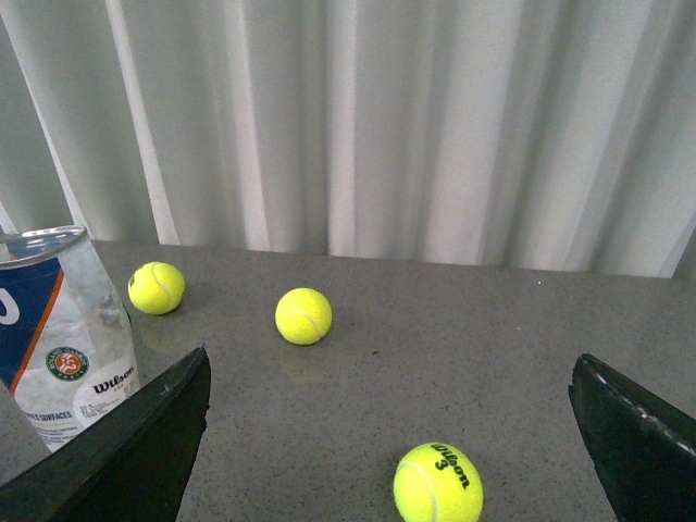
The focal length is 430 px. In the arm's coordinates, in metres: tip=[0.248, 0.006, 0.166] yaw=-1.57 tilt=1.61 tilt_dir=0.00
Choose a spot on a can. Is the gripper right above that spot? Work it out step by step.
Can: pixel (62, 333)
Going straight down, the gripper lands: below the picture
Error right in the picture ≈ -0.202 m
Error up in the picture ≈ 0.155 m
Picture right, in the arm's axes = (cos(yaw), sin(yaw)) = (cos(-1.57), sin(-1.57)) = (0.001, -1.000)
Picture up, in the arm's axes = (-sin(yaw), cos(yaw)) = (1.000, 0.001)
Move = error right * picture right + error up * picture up = -0.202 * (0.001, -1.000) + 0.155 * (1.000, 0.001) = (0.155, 0.202) m
Goal = tip + move = (0.248, 0.006) + (0.155, 0.202) = (0.403, 0.208) m
Distance to move = sqrt(0.155^2 + 0.202^2) = 0.255 m
Lined up (within 0.02 m)? 0.255 >= 0.02, so no
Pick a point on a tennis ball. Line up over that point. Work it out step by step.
Tennis ball: pixel (438, 483)
Going straight down, the gripper lands: below the picture
Error right in the picture ≈ 0.051 m
Error up in the picture ≈ 0.116 m
Picture right, in the arm's axes = (cos(yaw), sin(yaw)) = (cos(-1.57), sin(-1.57)) = (0.001, -1.000)
Picture up, in the arm's axes = (-sin(yaw), cos(yaw)) = (1.000, 0.001)
Move = error right * picture right + error up * picture up = 0.051 * (0.001, -1.000) + 0.116 * (1.000, 0.001) = (0.116, -0.051) m
Goal = tip + move = (0.248, 0.006) + (0.116, -0.051) = (0.364, -0.045) m
Distance to move = sqrt(0.116^2 + (-0.051)^2) = 0.127 m
Lined up already (within 0.02 m)? 0.127 >= 0.02, so no
